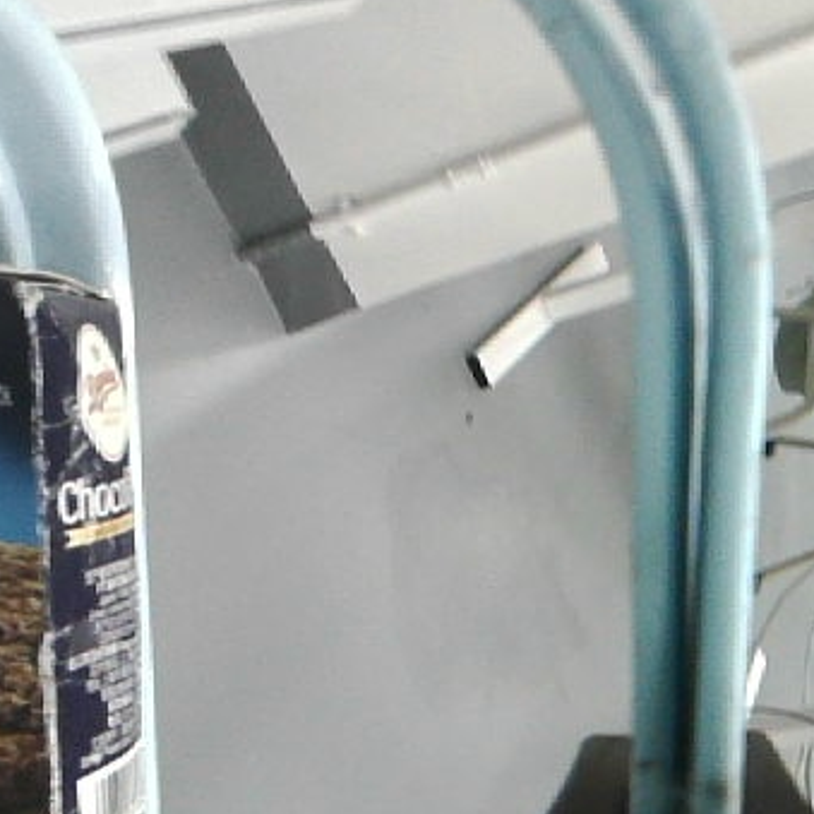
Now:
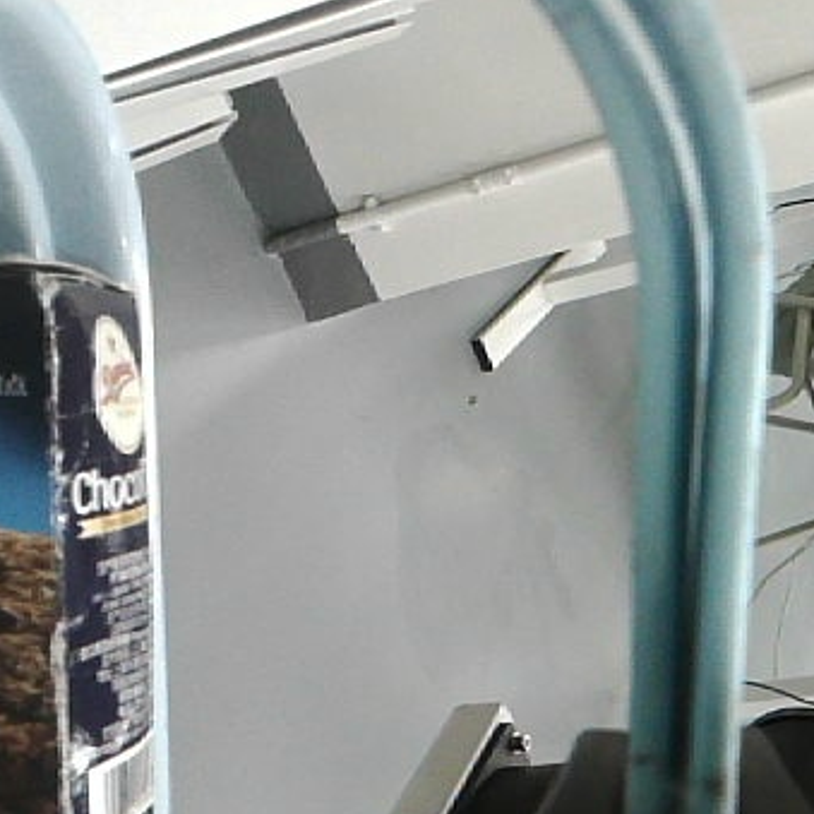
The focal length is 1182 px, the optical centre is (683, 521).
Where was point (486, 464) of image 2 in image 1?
[485, 484]
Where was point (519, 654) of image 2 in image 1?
[525, 682]
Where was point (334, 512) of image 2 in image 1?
[318, 530]
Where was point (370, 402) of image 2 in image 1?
[357, 417]
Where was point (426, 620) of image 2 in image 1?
[421, 645]
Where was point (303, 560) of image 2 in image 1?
[284, 580]
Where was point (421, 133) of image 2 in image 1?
[393, 126]
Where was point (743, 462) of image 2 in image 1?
moved
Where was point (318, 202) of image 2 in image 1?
[291, 206]
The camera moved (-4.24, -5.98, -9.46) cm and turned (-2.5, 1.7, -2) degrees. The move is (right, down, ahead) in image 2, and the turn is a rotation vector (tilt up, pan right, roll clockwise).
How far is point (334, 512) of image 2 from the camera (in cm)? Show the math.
Same point in image 1: (318, 530)
Lens distortion: small
Without the rotation = (318, 530) rotated by (2.5, -1.7, 2) degrees = (280, 465)
Parallax in x = 280 - 334 = -54 px
Pixels from centre = 280 - 683 = -403 px
Depth = (focal length * move right - pixels from centre * move ahead) / parallax = (1182 * (-4.24) - (-403) * (-9.46)) / (-54) = (-5011.68 - 3812.38) / (-54) = -8824.06 / (-54) = 163.4 cm
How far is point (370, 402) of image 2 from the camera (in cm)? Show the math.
Same point in image 1: (357, 417)
Lens distortion: small
Without the rotation = (357, 417) rotated by (2.5, -1.7, 2) degrees = (322, 352)
Parallax in y = 352 - 402 = -50 px
Pixels from centre = 352 - 521 = -169 px
Depth = (focal length * move down - pixels from centre * move ahead) / parallax = (1182 * (-5.98) - (-169) * (-9.46)) / (-50) = (-7068.36 - 1598.74) / (-50) = -8667.1 / (-50) = 173.3 cm
